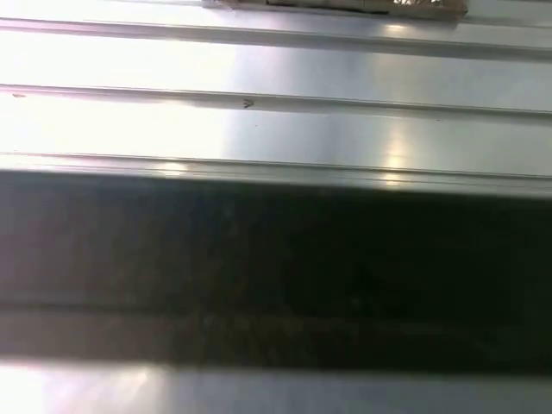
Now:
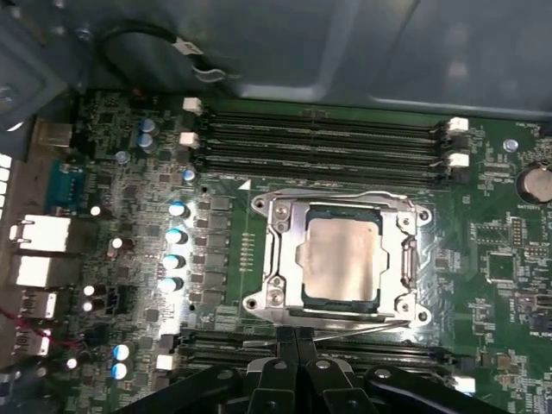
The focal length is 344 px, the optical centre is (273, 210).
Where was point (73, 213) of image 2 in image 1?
out of view
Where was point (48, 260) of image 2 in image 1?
out of view
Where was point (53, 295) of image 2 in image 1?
out of view
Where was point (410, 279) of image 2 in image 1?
out of view
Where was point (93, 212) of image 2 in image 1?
out of view
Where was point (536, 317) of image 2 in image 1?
out of view
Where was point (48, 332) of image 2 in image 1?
out of view
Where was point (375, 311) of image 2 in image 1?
out of view
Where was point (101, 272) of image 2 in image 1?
out of view
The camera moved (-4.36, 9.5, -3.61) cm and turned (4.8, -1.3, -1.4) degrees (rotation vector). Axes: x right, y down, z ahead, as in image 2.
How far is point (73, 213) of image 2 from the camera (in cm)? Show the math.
Match in image 1: out of view, so can't triangulate
Depth ≈ 19.1 cm
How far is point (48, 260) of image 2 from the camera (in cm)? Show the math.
Match in image 1: out of view, so can't triangulate
Depth ≈ 16.2 cm
